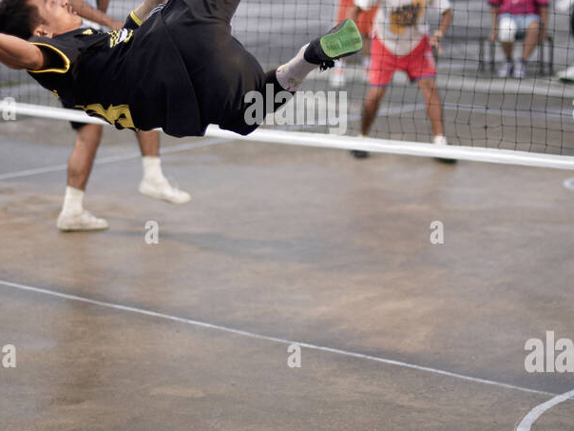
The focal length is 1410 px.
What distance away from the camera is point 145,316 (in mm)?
8116

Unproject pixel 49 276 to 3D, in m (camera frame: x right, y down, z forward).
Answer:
(-1.50, 0.38, 8.94)

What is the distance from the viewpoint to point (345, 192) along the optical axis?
11453mm

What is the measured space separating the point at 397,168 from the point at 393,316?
14.7 ft

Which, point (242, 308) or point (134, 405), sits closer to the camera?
point (134, 405)

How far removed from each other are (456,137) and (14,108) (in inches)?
177

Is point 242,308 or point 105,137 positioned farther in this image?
point 105,137

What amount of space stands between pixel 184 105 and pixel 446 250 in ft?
11.3

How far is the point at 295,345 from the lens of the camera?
299 inches

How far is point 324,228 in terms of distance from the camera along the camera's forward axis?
10208mm

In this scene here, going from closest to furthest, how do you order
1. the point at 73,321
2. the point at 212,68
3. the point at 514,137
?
the point at 212,68 < the point at 73,321 < the point at 514,137

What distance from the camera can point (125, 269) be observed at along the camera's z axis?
910 cm

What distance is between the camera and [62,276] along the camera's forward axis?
352 inches

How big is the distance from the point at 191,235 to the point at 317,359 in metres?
2.84

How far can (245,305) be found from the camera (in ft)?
27.4

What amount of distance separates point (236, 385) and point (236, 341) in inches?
28.0

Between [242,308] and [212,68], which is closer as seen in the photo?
[212,68]

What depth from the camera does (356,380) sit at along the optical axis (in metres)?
7.06

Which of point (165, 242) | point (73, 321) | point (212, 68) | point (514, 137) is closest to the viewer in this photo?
point (212, 68)

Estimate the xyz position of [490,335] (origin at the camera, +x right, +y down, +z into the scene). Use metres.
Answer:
(1.11, 0.65, 7.72)

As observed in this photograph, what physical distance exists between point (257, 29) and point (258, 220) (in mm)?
12774

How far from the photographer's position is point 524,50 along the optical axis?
1733cm

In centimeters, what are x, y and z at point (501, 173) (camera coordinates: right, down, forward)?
(186, -36, 1222)
